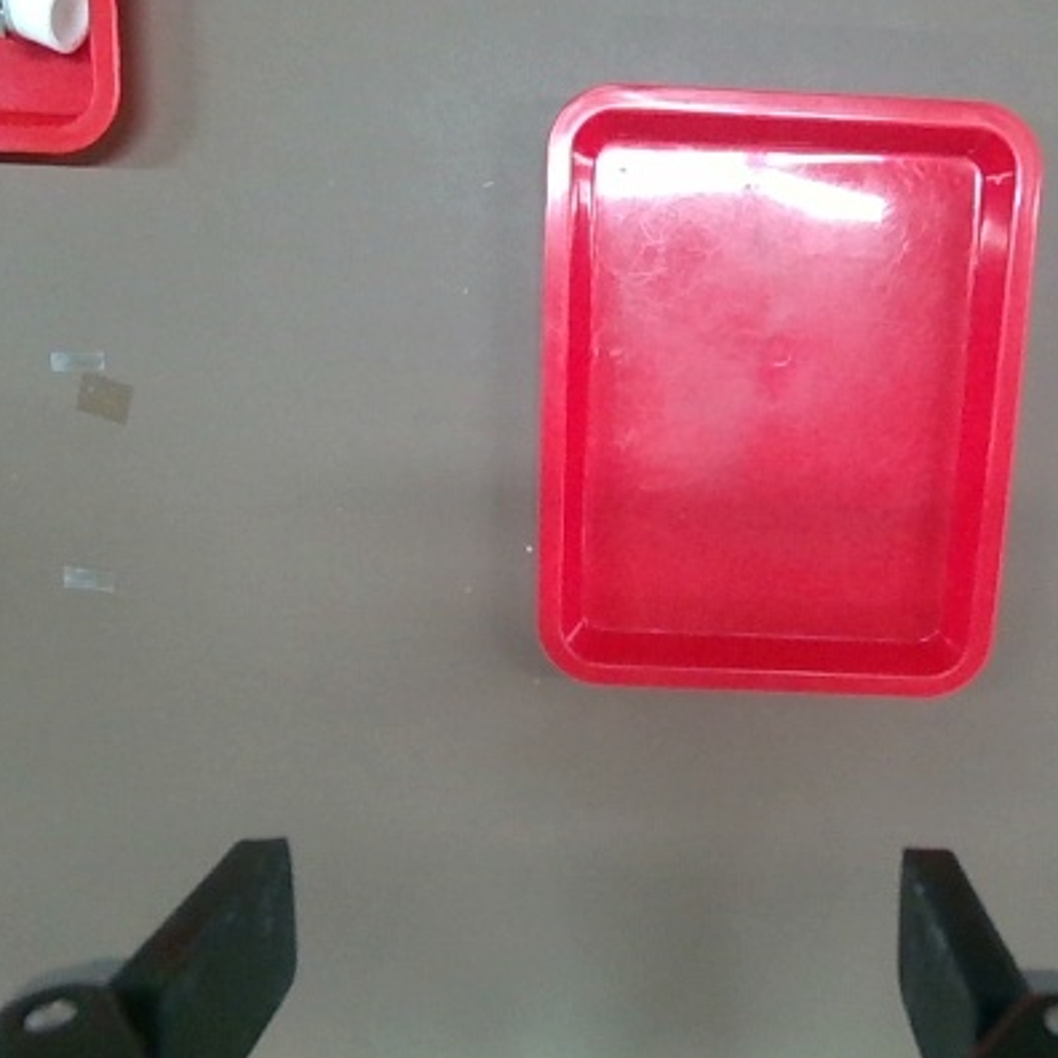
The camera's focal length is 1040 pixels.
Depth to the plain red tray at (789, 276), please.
0.585 m

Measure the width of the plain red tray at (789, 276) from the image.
0.261 m

